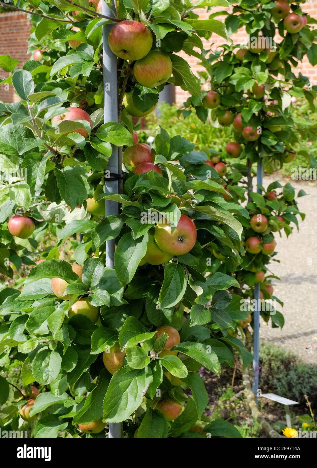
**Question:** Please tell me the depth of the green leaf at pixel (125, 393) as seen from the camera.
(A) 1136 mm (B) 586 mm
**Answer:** A

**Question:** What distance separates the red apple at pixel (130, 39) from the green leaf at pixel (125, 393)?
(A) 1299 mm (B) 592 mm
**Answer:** B

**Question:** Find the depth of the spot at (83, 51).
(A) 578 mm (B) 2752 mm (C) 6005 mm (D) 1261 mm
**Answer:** D

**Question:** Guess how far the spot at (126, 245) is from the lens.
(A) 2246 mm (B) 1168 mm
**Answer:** B

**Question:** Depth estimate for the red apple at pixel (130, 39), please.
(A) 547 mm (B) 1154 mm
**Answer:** B

